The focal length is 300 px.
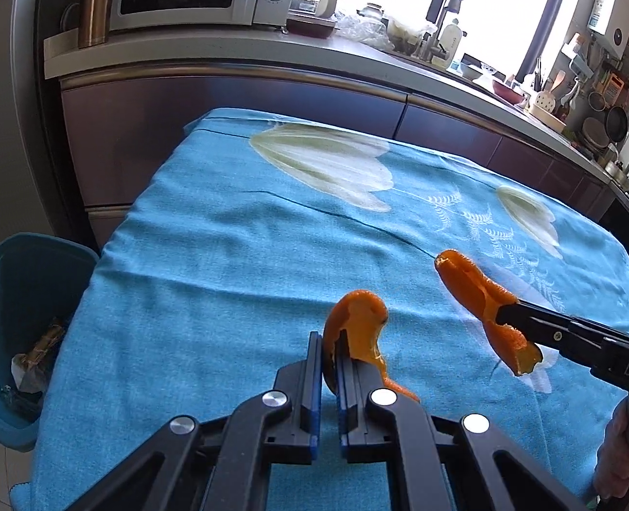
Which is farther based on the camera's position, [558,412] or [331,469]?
[558,412]

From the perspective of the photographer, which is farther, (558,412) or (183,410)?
(558,412)

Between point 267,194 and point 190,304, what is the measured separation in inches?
4.40

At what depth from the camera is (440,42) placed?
86.3cm

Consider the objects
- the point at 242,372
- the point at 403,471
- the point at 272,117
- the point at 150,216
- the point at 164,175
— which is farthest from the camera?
the point at 272,117

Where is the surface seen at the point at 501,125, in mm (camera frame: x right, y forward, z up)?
(502, 643, 358)

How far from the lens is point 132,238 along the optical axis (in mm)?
179

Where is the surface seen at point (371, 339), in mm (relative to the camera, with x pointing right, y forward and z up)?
(21, 108, -31)

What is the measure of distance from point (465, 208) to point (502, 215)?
0.07 metres

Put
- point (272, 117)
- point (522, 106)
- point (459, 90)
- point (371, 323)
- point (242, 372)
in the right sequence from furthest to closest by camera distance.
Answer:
point (522, 106), point (459, 90), point (272, 117), point (242, 372), point (371, 323)

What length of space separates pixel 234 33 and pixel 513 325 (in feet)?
2.06

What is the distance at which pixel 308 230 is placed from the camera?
223 mm

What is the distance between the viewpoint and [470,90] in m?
0.61

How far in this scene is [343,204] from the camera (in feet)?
0.83

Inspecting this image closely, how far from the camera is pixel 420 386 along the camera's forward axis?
15.4cm

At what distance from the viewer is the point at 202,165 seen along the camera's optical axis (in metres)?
0.25

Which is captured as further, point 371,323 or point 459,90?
point 459,90

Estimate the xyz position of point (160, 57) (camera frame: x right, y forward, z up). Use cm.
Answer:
(-27.1, 38.6, 34.5)

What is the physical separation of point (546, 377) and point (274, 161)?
0.31 m

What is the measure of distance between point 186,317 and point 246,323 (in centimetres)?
3.4

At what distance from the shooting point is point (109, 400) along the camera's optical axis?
0.11 metres

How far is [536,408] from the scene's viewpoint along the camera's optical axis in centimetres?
15.3

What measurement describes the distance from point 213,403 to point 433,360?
0.428 ft
